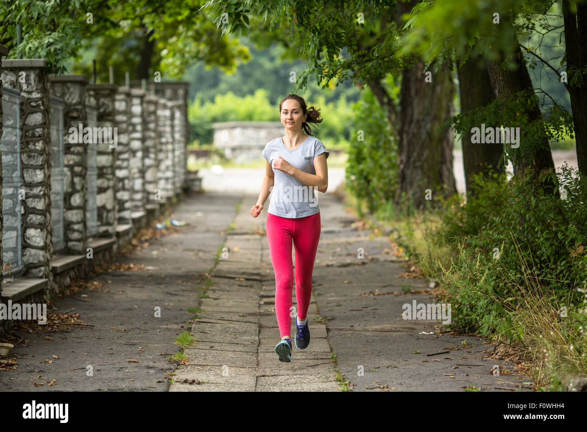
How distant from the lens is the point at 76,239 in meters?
16.3

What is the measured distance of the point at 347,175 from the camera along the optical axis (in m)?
31.6

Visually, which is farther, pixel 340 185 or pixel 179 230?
pixel 340 185

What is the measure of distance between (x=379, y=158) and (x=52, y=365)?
773 inches

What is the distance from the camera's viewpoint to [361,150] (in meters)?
29.7

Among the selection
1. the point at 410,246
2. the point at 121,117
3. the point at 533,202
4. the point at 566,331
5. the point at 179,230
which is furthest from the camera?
the point at 179,230

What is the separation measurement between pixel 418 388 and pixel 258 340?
3097 mm

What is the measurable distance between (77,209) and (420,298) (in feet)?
15.2

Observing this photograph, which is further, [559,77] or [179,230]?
[179,230]

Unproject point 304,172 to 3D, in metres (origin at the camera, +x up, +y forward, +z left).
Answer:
(0.30, 9.37, -0.08)

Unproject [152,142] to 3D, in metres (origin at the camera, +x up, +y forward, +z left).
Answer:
(1.49, 27.61, 2.85)

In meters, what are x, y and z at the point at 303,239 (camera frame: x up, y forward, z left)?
(-0.17, 9.75, -0.07)

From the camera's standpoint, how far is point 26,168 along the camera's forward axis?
43.8 ft

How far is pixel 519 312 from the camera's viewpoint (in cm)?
998

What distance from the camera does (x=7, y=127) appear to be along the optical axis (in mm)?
12617

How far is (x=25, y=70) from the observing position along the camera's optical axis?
13172 mm

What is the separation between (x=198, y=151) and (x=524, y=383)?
65.3 meters

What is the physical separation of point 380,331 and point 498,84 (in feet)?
9.27

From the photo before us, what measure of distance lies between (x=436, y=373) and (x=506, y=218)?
8.85ft

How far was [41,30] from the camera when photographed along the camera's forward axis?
621 inches

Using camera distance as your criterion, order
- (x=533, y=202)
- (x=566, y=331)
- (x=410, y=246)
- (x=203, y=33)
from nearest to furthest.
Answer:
(x=566, y=331), (x=533, y=202), (x=410, y=246), (x=203, y=33)

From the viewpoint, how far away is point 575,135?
1227 centimetres

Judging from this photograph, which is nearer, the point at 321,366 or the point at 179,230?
the point at 321,366
